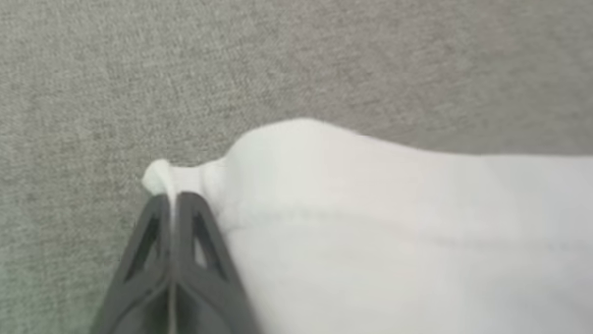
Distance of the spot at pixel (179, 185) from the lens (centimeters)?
11.1 cm or so.
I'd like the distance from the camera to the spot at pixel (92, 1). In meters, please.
Roughly 0.140 m from the viewpoint.
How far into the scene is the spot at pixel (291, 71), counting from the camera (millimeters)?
About 137 mm from the camera.
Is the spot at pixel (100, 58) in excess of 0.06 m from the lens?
Yes.
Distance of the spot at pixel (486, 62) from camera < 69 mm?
No.
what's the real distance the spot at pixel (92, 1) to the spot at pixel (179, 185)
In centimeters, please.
It's about 7.2 cm.
